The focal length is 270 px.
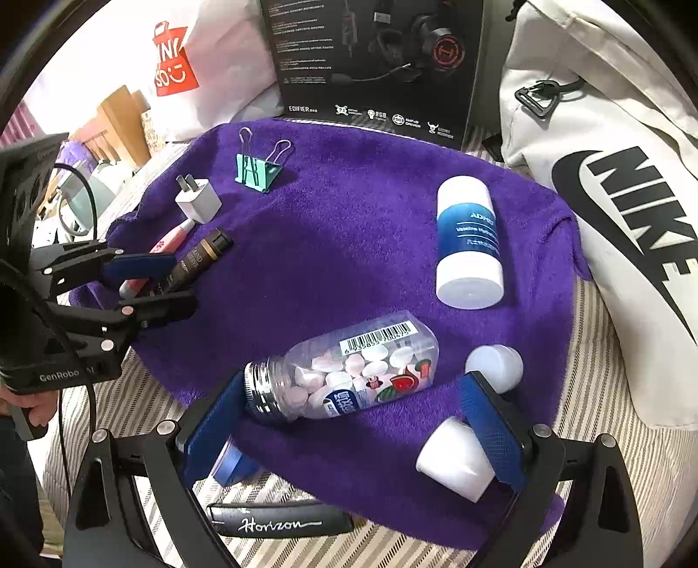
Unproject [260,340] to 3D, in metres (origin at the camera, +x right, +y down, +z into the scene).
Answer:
(-0.053, 0.024, 0.144)

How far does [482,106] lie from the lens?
0.632 feet

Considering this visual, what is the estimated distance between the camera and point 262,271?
0.164 m

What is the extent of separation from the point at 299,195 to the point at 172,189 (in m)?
0.131

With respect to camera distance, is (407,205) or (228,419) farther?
(407,205)

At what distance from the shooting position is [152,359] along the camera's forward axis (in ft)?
0.422

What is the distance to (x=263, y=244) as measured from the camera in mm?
174

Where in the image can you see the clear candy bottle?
(345, 371)

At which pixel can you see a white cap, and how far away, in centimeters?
[455,459], 8.5 centimeters

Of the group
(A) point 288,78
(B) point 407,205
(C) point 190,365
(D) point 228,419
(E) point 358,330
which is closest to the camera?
(D) point 228,419

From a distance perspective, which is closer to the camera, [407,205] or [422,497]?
[422,497]

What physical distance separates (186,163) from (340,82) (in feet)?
0.562

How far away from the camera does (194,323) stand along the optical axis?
0.152 metres

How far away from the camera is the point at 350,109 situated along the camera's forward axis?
228 mm

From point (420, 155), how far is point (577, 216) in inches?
4.63

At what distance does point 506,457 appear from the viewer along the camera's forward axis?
64 millimetres

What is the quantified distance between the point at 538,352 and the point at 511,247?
0.077 metres

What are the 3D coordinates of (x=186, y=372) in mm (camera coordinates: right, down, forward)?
(-102, 45, 135)

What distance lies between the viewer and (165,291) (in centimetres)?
15.4
